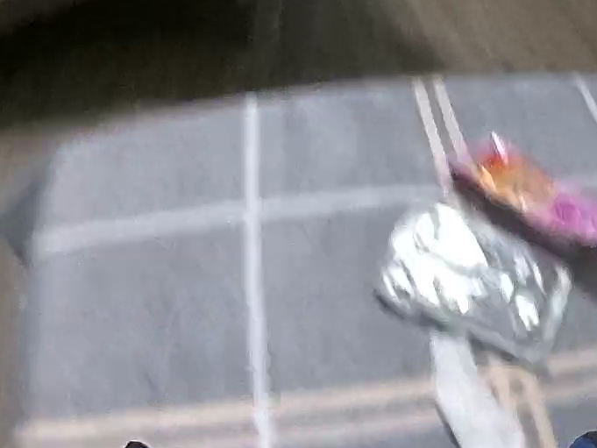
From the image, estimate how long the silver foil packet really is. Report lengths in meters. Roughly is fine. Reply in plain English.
The real-world length of the silver foil packet comes to approximately 0.10m.
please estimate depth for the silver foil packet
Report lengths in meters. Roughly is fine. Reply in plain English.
The distance from the camera to the silver foil packet comes out to 0.28m.
